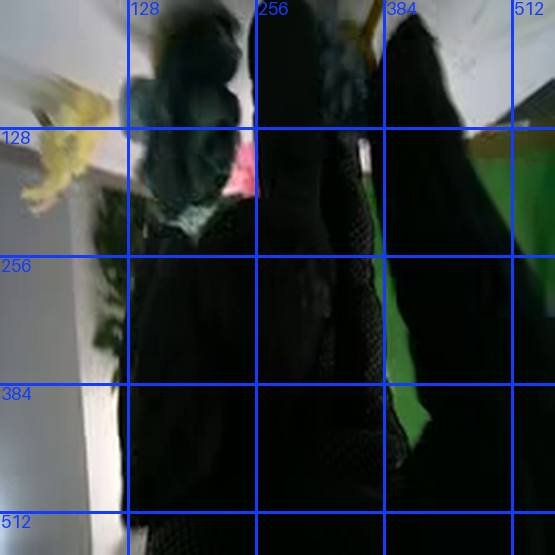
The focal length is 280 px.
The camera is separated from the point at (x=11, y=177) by 2.52 meters.
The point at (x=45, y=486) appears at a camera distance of 2.57 meters.
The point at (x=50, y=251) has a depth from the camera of 2.52 meters.
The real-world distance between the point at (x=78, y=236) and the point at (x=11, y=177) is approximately 0.65 meters.
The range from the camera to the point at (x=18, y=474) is 2.58 meters.
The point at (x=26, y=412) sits 2.56 meters from the camera.
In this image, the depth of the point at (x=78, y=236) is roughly 2.57 meters.
